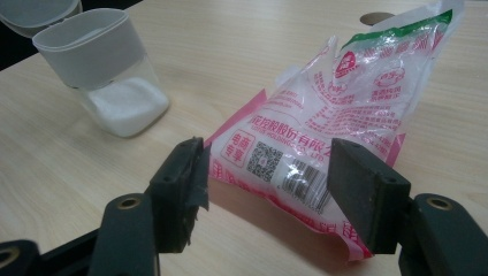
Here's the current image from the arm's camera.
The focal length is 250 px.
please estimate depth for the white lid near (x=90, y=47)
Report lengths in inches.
~7.8 in
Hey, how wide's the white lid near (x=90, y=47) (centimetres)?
~7.5 cm
